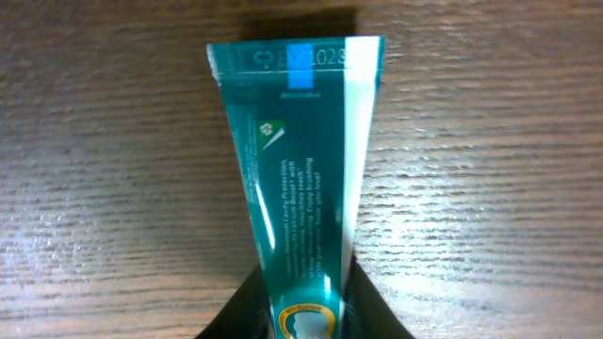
Q1. Estimate the camera's range to the spot at x=448, y=241. Give it in millimetres. Roughly is fine.
A1. 92 mm

Q2. What's the depth of the spot at x=30, y=140 in this frame? Give it in millimetres. Roughly is fine.
A2. 75 mm

Q3. What's the camera depth reading for the spot at x=274, y=315? Give it in millimetres. Roughly is fine.
A3. 78 mm

Q4. Relative to the camera, is the spot at x=513, y=35 nearer than the spot at x=523, y=320?
A4. yes

